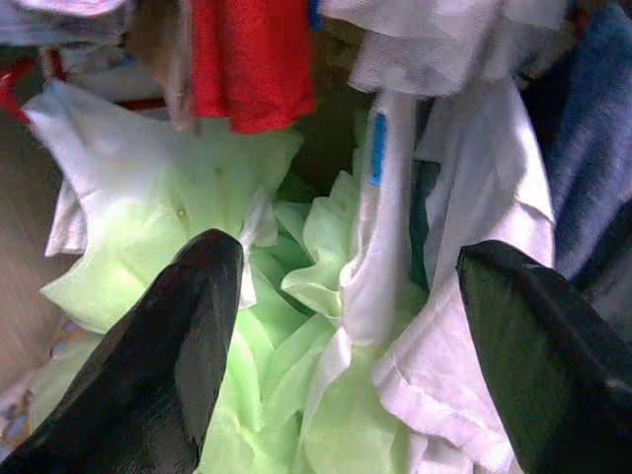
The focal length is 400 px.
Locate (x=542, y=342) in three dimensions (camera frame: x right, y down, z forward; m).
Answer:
(0.038, 0.018, 0.066)

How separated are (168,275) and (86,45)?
0.197 metres

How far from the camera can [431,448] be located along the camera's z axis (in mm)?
303

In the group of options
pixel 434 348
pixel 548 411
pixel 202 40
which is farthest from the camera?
pixel 434 348

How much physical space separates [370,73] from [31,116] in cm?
21.8

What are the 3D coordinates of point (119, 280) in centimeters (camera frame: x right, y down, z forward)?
(-15.8, 3.9, 32.0)

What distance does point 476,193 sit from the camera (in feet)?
0.878

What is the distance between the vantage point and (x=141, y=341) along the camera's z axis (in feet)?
0.196

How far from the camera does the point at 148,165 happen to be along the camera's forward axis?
12.58 inches

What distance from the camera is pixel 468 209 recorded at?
274mm

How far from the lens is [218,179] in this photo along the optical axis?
1.215ft

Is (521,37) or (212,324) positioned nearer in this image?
(212,324)

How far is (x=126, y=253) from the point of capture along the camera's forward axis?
1.043 feet

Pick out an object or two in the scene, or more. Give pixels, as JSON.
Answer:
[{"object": "white garment", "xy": [434, 267]}]

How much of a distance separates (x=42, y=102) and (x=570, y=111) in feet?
1.062

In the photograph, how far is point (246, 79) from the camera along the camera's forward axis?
176mm

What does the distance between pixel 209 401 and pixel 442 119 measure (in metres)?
0.325

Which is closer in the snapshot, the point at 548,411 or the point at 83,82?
the point at 548,411
